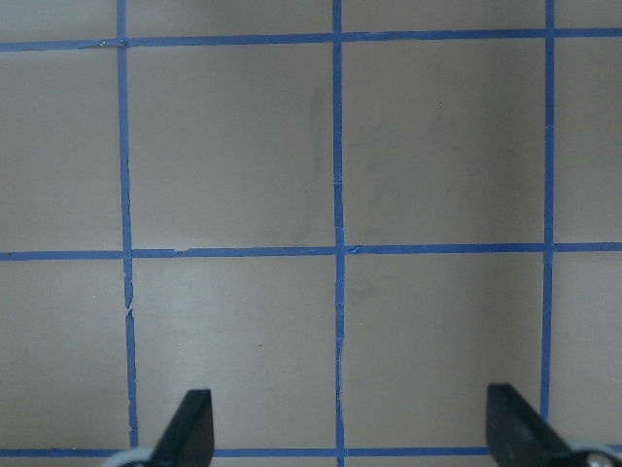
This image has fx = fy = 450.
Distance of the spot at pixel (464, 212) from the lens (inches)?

19.9 in from the camera.

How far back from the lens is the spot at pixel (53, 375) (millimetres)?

The depth is 524 mm.

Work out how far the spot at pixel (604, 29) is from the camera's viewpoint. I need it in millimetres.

Around 490 mm.

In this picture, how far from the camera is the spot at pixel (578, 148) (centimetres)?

I'd say 49.9 cm.

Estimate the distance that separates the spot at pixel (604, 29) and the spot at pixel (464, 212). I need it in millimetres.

Around 250 mm.

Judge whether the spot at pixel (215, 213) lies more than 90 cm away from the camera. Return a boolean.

False

